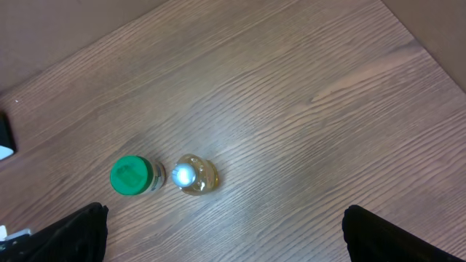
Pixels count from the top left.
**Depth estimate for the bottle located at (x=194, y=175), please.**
366 millimeters

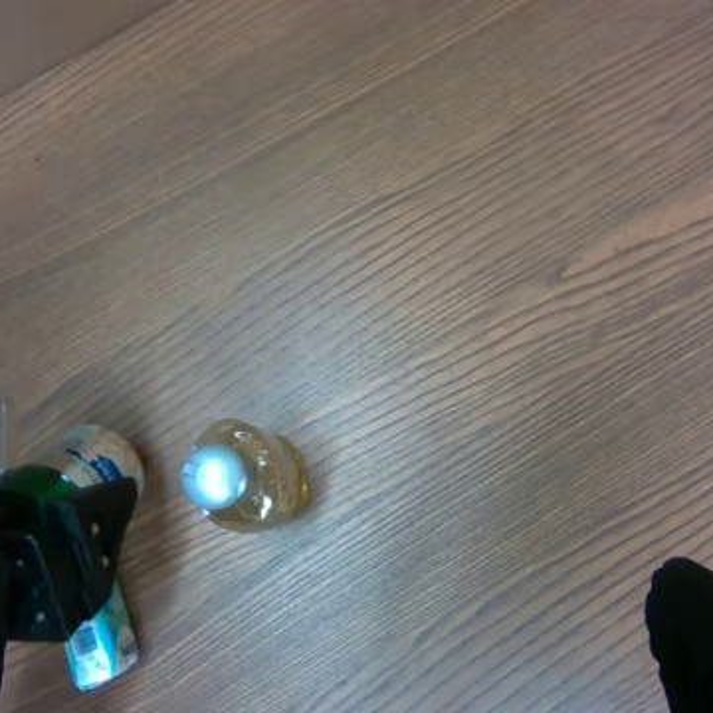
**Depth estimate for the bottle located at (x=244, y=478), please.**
372 millimeters

